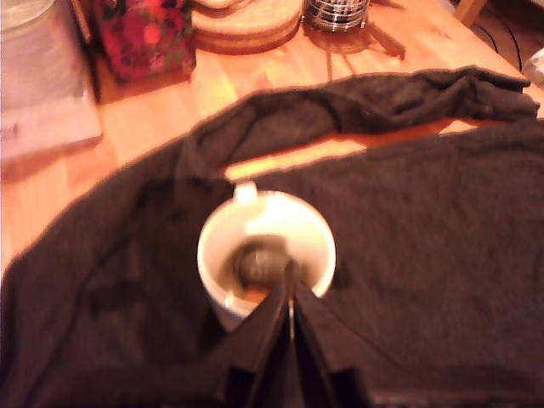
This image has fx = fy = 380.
The dark grey capsule near (257, 262) is at a depth of 0.271m.
Looking through the camera, pixel (206, 166) is about 0.329m away.
A straight line from the cloth near (425, 221) to the dark grey capsule near (257, 262) would be 0.162m long.
Of the cloth near (425, 221) and pixel (364, 128), the camera is closer to the cloth near (425, 221).
Pixel (118, 298) appears at a camera distance of 0.268m.
